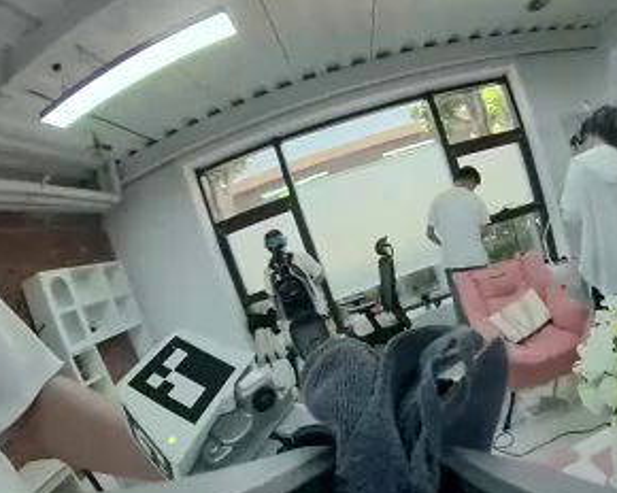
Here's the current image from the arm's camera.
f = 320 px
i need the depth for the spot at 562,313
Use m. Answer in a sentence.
From where the picture was taken, the spot at 562,313 is about 1.433 m away.
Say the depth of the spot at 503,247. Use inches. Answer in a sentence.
From the lens, the spot at 503,247 is about 117.6 in away.
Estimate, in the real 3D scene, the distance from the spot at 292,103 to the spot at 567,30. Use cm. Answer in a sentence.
The distance from the spot at 292,103 to the spot at 567,30 is 302.2 cm.
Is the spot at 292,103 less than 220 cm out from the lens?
No.
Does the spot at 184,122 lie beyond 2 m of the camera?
Yes.
